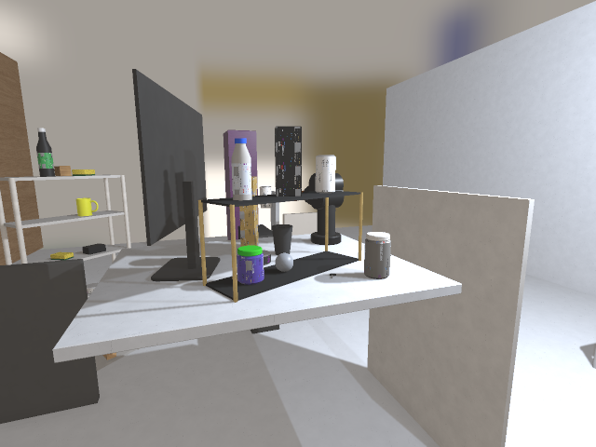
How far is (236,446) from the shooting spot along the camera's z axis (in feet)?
4.423

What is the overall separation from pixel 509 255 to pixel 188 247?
0.985 m

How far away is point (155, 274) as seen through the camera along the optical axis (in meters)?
0.970

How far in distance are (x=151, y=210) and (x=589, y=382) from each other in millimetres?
2301

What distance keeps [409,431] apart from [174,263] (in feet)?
4.020

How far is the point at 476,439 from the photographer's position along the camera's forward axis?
116.6cm

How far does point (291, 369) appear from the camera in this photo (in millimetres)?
1861

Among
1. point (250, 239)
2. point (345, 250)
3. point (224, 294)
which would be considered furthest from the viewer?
point (345, 250)

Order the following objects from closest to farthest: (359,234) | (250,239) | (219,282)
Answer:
(219,282)
(359,234)
(250,239)

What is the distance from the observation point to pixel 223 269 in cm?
104.4

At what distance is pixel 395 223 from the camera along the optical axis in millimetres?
1531

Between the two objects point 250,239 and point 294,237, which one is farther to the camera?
point 294,237

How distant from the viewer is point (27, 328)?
1445 millimetres

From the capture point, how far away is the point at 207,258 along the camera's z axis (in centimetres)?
113.6

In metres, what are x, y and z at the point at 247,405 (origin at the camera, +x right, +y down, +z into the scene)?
(-0.245, 0.877, 1.579)

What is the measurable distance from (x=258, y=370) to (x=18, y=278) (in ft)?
4.023

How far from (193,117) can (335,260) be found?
68.8cm

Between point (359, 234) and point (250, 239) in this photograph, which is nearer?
point (359, 234)

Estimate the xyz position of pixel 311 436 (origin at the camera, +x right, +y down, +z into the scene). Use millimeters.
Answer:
(58, 908, 1398)

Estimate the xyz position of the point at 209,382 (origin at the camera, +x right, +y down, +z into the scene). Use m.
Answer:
(-0.475, 0.849, 1.751)

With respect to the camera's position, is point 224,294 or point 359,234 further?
point 359,234

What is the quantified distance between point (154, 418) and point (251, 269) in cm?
112.3

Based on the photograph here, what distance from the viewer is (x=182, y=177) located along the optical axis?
3.232 feet
